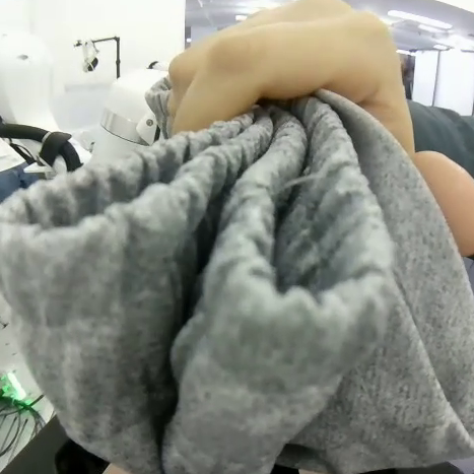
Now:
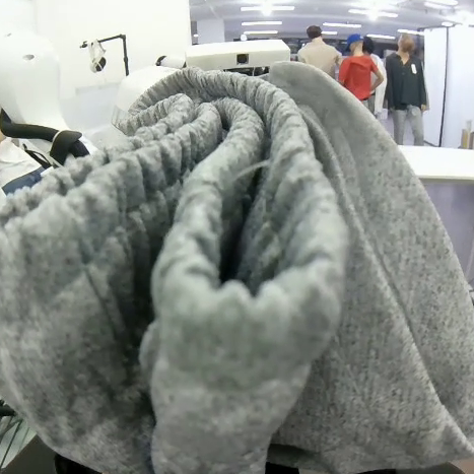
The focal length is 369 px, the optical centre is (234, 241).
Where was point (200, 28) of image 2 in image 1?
[193, 34]
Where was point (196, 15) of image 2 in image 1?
[191, 21]
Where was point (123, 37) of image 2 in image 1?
[117, 39]
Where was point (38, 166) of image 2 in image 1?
[21, 161]
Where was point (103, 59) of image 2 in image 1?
[95, 59]
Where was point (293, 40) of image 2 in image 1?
hidden
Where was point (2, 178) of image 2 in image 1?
out of view
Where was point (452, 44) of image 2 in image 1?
[442, 67]
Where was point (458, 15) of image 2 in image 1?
[450, 39]
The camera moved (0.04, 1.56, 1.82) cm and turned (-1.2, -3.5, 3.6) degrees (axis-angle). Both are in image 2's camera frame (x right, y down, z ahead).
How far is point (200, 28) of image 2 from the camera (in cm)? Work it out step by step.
Match in image 1: (193, 34)
Lens distortion: too large to triangulate
Depth ≈ 536.1 cm
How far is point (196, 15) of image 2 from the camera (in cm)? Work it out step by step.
Match in image 1: (191, 21)
Lens distortion: too large to triangulate
Depth ≈ 524.1 cm
